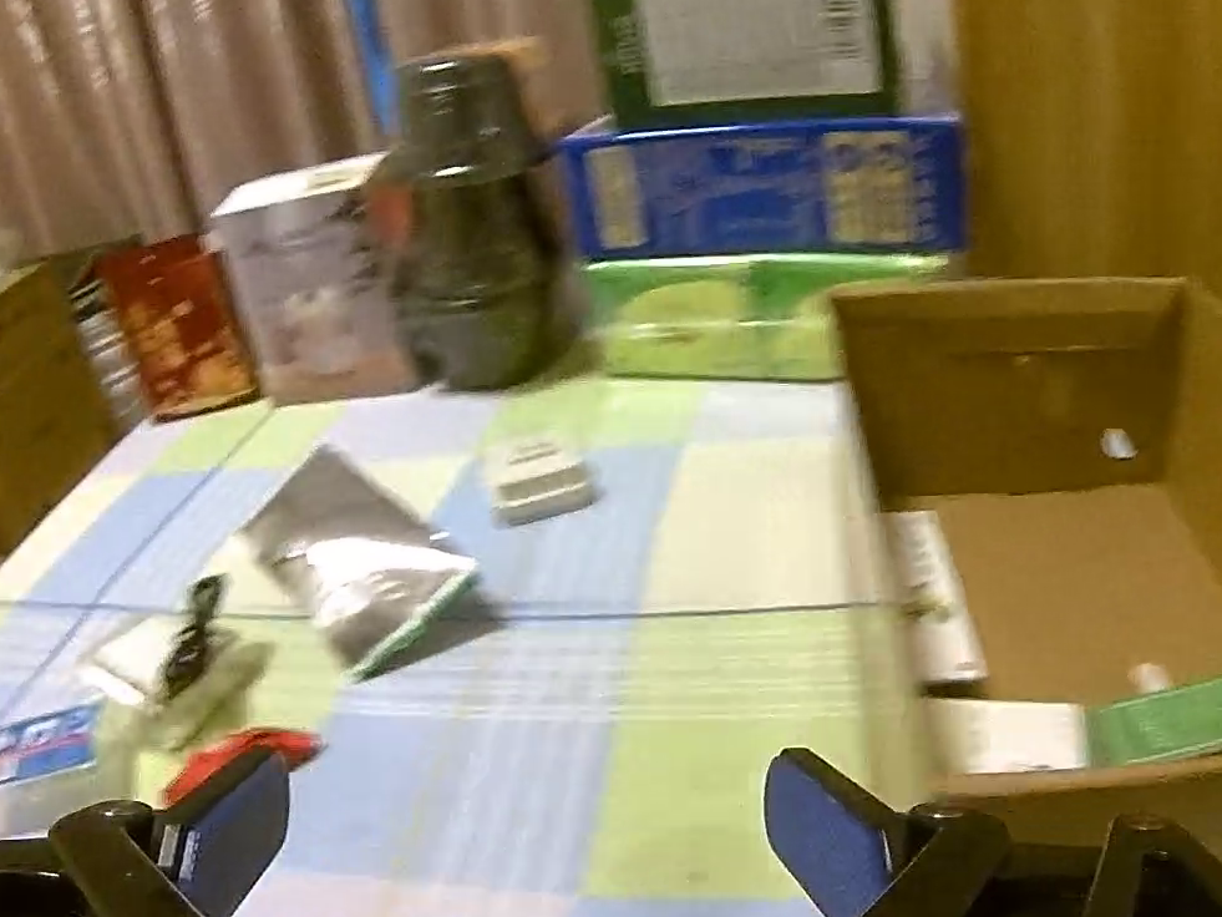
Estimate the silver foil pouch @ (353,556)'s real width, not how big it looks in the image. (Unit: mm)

79 mm.

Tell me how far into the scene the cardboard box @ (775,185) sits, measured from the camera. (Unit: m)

0.567 m.

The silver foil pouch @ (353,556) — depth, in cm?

48.8 cm.

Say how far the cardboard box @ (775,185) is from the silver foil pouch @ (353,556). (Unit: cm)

35.9 cm.

